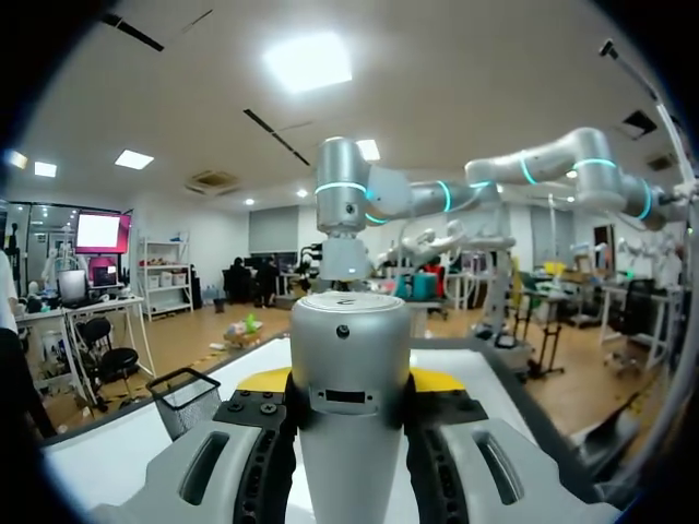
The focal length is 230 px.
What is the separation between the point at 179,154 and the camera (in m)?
2.322

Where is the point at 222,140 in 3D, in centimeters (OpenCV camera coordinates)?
(-172.9, -169.3, 229.6)

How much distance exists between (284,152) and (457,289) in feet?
13.606

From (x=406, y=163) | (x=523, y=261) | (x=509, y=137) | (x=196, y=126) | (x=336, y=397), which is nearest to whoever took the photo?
(x=336, y=397)

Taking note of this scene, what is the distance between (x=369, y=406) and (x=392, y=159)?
12.509 ft

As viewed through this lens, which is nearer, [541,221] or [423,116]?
[423,116]

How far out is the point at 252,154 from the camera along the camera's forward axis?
2859 millimetres

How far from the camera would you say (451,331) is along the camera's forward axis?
301.2 centimetres

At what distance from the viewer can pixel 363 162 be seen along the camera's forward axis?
0.423 m

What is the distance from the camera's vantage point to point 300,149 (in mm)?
2920

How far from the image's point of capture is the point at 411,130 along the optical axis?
245.7 cm

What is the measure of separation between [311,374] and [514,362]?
206.5 centimetres

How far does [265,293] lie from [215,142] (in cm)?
348.0

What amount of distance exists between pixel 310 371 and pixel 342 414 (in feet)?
0.065

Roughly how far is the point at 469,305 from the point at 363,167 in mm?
4839

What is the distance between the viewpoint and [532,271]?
3774mm

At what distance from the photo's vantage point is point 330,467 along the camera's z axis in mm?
71

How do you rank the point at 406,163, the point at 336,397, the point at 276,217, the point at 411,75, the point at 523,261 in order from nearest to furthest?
the point at 336,397
the point at 411,75
the point at 406,163
the point at 523,261
the point at 276,217

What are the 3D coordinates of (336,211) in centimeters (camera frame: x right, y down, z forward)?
(-3.2, -10.4, 40.0)

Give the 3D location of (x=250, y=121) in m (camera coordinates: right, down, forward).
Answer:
(-1.194, -1.698, 2.046)

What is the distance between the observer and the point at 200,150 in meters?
2.385

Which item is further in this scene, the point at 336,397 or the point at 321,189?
the point at 321,189

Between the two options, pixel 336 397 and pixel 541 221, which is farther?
pixel 541 221
